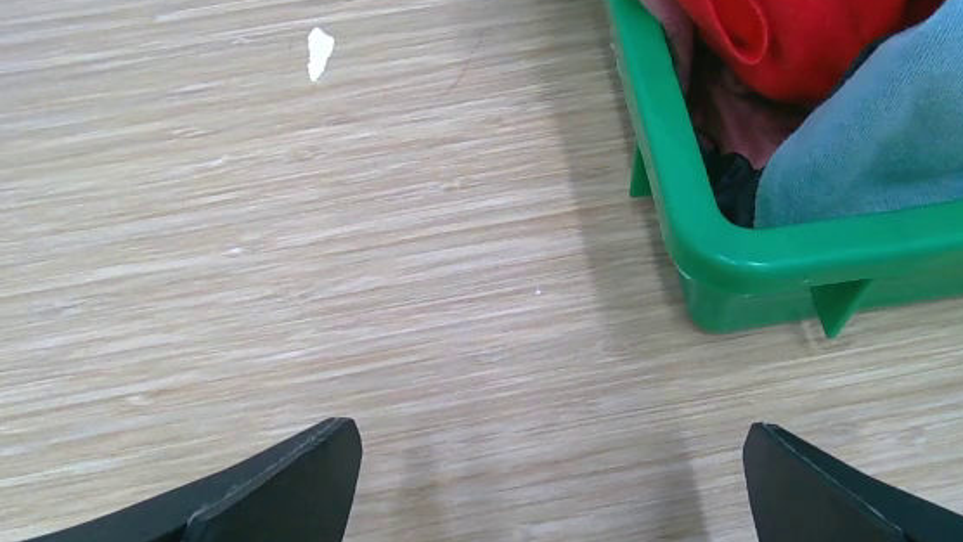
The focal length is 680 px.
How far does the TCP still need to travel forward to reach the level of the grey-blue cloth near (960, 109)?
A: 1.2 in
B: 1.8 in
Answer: B
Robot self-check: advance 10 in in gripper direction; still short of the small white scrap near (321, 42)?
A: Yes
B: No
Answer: B
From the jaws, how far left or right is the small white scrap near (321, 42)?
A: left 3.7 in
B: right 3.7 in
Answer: A
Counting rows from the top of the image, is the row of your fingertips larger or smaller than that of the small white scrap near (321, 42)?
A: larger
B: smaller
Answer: A
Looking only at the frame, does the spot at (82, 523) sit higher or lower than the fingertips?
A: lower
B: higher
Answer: A
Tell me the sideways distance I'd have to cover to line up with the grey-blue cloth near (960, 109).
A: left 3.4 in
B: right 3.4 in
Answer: B
